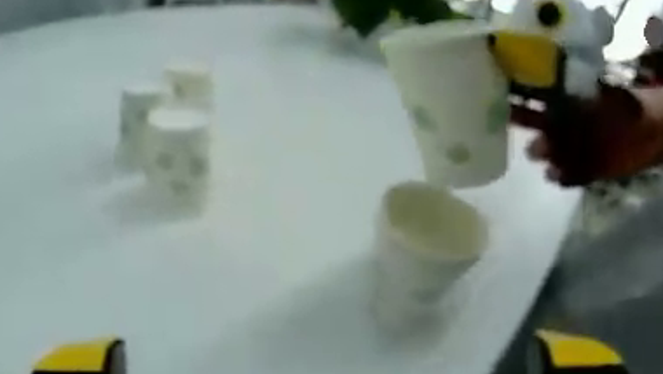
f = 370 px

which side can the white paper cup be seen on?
left

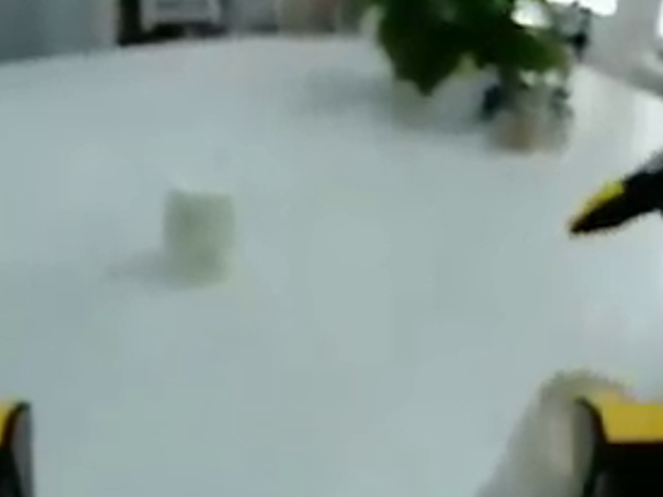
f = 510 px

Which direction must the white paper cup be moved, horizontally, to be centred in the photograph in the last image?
right

